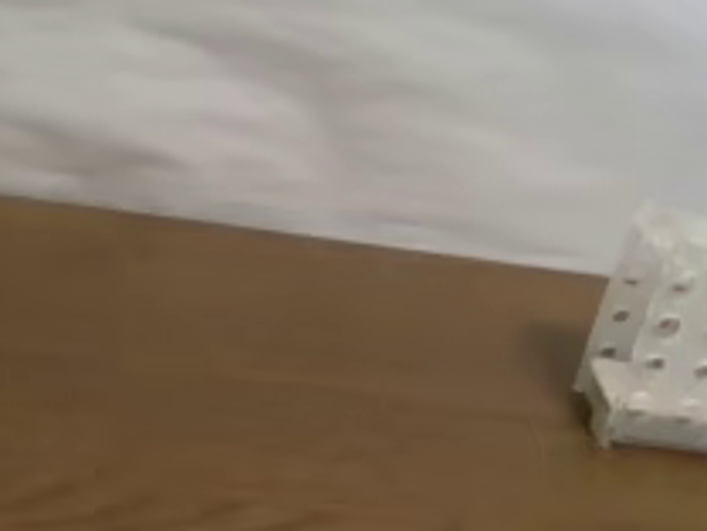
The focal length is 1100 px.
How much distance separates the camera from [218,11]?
0.589 m

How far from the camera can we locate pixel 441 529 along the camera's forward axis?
41.9 centimetres

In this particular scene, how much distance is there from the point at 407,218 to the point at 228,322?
15.6cm

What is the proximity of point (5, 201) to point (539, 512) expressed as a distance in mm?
348

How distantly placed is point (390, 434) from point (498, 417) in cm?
5.7

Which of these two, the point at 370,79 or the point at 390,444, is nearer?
the point at 390,444

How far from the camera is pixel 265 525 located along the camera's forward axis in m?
0.399

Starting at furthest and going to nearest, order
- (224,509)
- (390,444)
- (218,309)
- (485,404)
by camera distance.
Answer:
(218,309) → (485,404) → (390,444) → (224,509)

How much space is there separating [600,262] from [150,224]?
0.261 m

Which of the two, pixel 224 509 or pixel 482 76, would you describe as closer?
pixel 224 509

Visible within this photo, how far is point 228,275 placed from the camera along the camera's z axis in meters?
0.579

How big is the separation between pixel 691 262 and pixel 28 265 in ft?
1.020

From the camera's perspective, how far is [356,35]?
60.2 cm

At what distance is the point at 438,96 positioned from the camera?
2.035 ft

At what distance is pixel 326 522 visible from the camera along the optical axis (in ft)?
1.340

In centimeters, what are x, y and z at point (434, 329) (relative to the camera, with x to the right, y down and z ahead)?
(3.9, 3.3, 57.0)

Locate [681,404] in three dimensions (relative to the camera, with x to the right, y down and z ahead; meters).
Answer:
(0.139, 0.061, 0.496)

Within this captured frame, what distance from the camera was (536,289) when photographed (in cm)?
63.7

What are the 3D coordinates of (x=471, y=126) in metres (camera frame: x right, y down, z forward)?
(0.062, -0.075, 0.628)

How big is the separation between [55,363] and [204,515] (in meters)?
0.116

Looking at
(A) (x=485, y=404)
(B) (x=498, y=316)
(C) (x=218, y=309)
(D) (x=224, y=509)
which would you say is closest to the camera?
(D) (x=224, y=509)

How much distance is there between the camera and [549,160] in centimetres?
64.0

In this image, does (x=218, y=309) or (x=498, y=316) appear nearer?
(x=218, y=309)
